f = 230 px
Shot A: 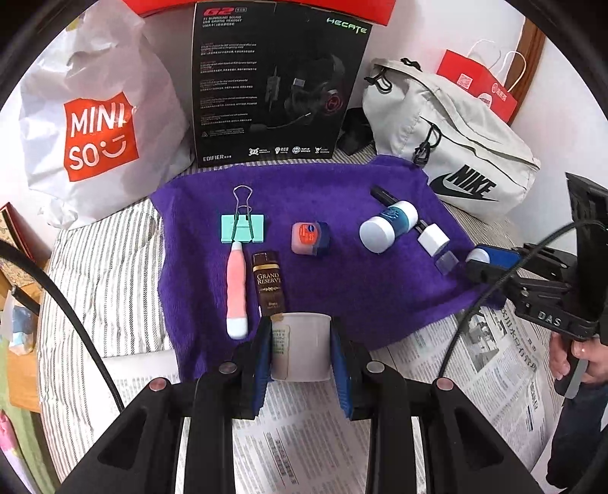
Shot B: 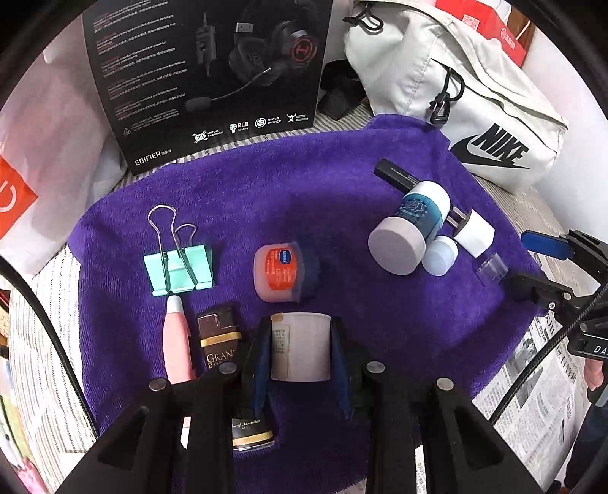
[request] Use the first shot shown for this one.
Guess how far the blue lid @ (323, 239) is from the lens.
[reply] About 21.4 centimetres
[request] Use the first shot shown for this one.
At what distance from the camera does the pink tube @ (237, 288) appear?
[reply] About 18.1 centimetres
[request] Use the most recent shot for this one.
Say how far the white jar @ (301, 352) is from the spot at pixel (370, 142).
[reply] About 18.3 centimetres
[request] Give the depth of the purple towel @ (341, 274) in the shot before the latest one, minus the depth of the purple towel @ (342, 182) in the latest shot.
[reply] 3.5 centimetres
